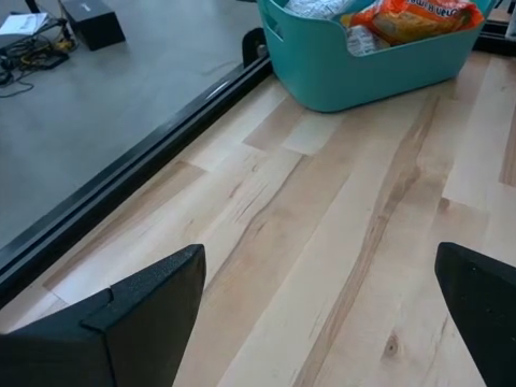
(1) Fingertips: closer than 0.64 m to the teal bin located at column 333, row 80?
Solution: yes
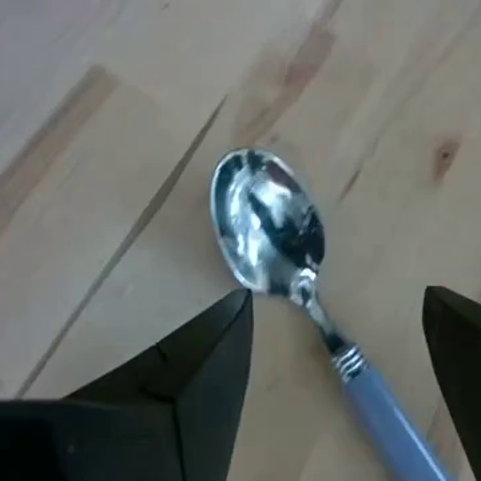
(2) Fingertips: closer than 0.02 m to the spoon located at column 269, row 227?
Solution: no
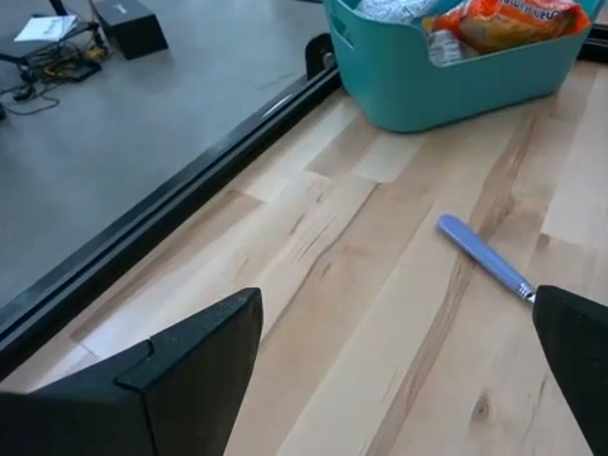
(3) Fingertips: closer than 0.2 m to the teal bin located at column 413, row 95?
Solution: no
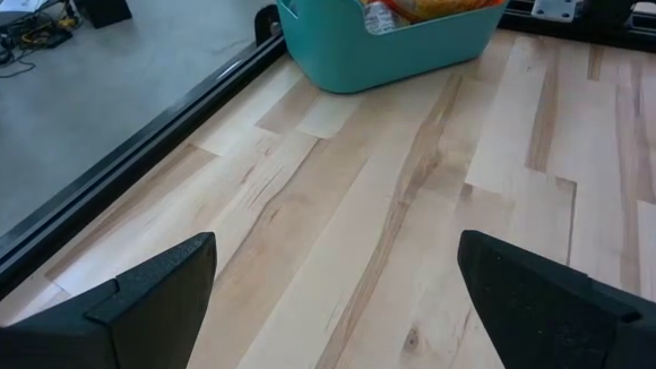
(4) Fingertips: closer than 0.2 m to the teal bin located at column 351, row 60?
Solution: no
